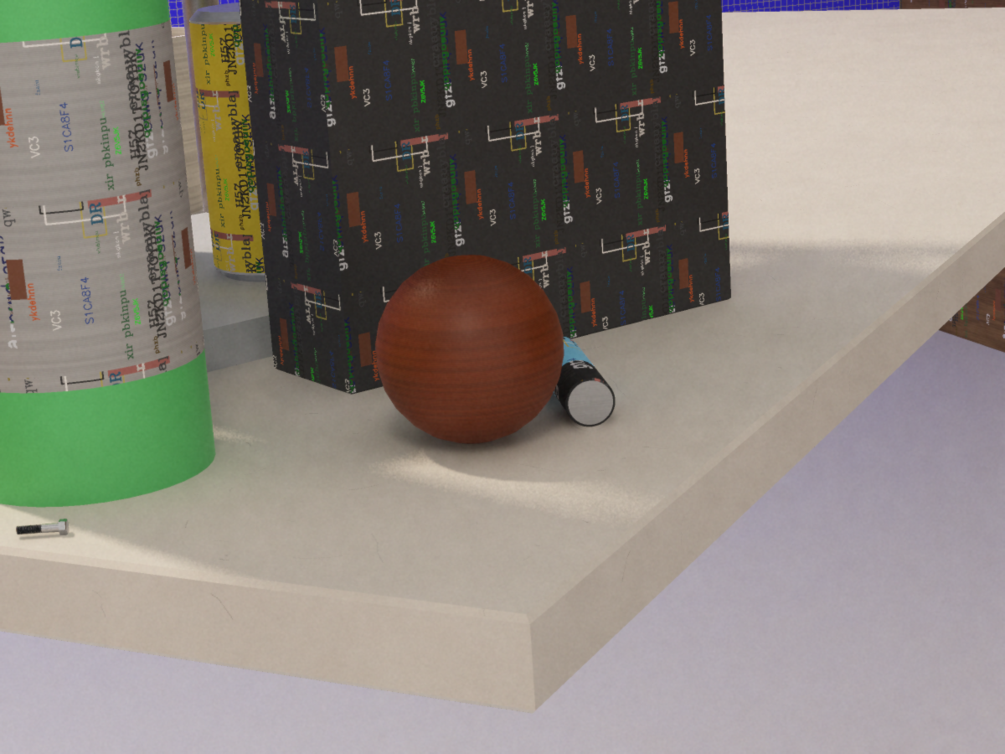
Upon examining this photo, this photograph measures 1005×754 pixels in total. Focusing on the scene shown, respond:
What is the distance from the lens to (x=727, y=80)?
1.641 m

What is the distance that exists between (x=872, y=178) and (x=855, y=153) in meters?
0.091

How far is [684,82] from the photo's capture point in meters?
0.860

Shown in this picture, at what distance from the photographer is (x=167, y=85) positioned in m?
0.669

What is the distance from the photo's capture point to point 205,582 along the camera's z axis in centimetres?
60.1

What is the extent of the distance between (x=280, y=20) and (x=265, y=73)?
0.026 metres

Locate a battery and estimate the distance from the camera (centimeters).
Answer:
(583, 388), 71.9 centimeters

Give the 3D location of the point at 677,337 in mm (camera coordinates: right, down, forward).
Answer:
(73, -17, 840)

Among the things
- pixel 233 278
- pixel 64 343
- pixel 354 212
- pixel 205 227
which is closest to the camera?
pixel 64 343

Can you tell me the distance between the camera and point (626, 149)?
0.847 meters

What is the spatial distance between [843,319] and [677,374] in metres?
0.104

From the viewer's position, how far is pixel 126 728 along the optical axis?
2.535 m

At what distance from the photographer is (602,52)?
83.0 cm

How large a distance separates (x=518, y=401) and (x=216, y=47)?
0.283m

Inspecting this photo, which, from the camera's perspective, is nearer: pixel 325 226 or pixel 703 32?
pixel 325 226

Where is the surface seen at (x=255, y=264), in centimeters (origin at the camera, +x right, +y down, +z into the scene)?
(-11.2, -5.1, 90.6)

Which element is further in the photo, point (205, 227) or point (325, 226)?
point (205, 227)

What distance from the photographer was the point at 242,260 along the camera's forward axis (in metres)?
0.908

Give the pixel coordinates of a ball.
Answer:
[469, 348]
